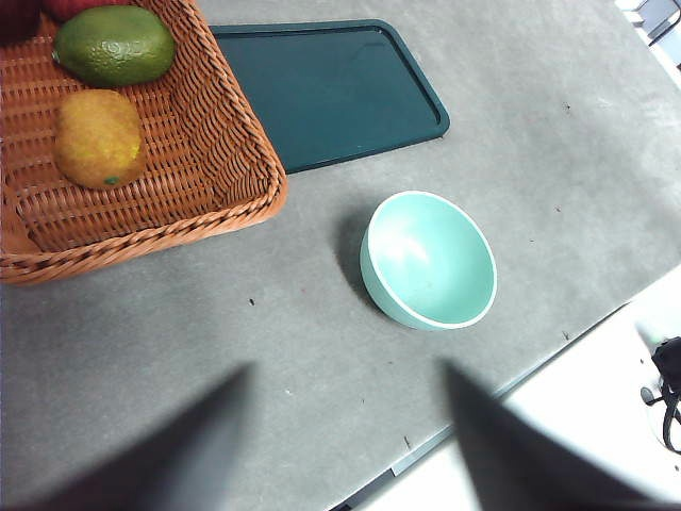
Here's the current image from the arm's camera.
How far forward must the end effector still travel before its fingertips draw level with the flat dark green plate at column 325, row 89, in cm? around 41.3 centimeters
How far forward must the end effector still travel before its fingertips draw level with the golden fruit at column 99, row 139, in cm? around 20.7 centimeters
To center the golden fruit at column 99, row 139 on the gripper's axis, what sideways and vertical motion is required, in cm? left: 15.8 centimeters and up: 3.3 centimeters
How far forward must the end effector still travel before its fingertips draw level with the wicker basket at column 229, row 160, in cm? around 26.5 centimeters
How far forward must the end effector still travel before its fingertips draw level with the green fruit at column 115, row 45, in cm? around 26.6 centimeters
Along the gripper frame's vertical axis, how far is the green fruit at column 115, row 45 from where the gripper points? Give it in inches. up: 3.6 inches
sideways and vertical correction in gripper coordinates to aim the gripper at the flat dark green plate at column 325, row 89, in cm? left: 2.5 centimeters and up: 5.7 centimeters
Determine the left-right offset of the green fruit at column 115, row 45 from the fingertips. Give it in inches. left: 6.5 inches
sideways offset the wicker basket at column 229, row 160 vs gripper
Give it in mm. left: 92 millimeters
